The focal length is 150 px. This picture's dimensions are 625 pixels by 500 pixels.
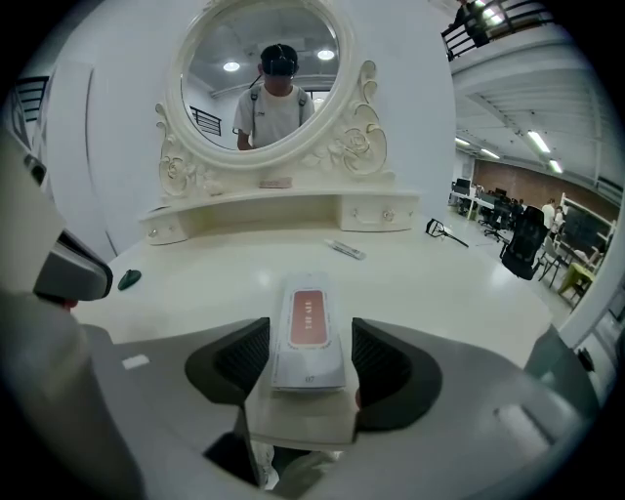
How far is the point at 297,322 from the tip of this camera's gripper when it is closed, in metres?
0.01

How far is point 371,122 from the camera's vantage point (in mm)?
280

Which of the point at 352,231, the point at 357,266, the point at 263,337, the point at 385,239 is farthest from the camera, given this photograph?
the point at 352,231

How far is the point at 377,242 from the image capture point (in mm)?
252

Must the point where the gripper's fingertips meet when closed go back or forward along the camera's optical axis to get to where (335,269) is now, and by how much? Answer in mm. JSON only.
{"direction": "forward", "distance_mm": 87}

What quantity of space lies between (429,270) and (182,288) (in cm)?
34.9

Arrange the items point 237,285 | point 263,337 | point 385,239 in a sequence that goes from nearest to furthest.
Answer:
1. point 263,337
2. point 237,285
3. point 385,239

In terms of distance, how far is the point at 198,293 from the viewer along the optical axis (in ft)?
0.52

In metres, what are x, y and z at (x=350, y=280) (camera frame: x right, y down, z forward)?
(0.049, 0.041, 0.172)

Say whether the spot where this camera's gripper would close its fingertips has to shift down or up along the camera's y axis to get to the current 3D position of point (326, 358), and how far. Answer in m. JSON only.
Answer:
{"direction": "down", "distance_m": 0.023}

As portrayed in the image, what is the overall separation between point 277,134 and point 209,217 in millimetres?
719

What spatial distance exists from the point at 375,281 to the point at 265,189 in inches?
10.58

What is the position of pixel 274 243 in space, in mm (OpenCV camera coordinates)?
(-64, -6, 272)

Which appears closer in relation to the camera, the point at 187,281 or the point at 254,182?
the point at 187,281

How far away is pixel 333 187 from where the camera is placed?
0.26 m

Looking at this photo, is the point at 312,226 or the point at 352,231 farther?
the point at 312,226

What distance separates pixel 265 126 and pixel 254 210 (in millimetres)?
740

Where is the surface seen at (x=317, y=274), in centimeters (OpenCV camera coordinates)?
(1.0, 3.3, 16.9)

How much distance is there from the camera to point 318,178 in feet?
1.15

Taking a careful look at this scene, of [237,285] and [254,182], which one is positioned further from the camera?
[254,182]

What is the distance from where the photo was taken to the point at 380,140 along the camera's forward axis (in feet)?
0.97

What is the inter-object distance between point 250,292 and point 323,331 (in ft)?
0.32

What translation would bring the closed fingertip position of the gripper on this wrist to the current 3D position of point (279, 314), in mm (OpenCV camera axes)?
(-21, 13, 26)

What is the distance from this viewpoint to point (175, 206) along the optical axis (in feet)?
0.86

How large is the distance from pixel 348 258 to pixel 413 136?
0.43m

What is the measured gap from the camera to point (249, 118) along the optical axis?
0.69 metres

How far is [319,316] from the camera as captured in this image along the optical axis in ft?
0.38
